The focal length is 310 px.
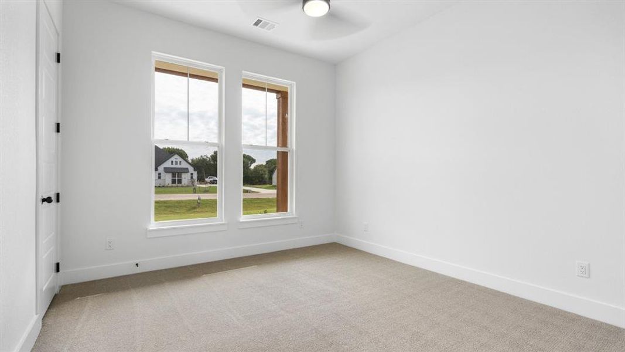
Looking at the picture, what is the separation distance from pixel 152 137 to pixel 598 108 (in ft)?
13.9

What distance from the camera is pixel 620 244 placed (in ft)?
7.50

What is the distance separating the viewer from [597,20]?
240 cm

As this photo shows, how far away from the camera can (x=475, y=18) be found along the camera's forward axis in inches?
126

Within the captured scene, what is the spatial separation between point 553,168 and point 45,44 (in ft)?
14.1

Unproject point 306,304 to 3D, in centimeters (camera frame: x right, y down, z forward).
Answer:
(-5, 110, 263)

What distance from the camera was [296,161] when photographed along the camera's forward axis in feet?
15.5

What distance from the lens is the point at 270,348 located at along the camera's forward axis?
1.95 meters

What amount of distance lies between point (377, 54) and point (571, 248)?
3.19 m

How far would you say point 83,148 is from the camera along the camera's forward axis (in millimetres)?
3170

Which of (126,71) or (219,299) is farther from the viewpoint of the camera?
(126,71)

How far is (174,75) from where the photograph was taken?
3809 mm

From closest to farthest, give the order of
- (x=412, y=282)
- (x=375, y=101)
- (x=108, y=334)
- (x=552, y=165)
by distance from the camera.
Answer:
(x=108, y=334) < (x=552, y=165) < (x=412, y=282) < (x=375, y=101)

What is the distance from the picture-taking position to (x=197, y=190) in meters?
3.95

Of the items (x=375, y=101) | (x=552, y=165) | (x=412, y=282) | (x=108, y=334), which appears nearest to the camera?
(x=108, y=334)

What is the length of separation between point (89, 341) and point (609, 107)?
13.3 feet

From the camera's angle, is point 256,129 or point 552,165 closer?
point 552,165

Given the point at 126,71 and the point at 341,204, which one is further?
the point at 341,204

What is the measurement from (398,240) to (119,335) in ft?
10.2

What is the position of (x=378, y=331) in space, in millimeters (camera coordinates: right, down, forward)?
(465, 1093, 2170)

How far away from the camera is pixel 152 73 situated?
356 cm

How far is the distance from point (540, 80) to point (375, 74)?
6.91 feet

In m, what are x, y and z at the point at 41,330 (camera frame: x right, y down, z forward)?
(-1.89, 1.07, 2.15)
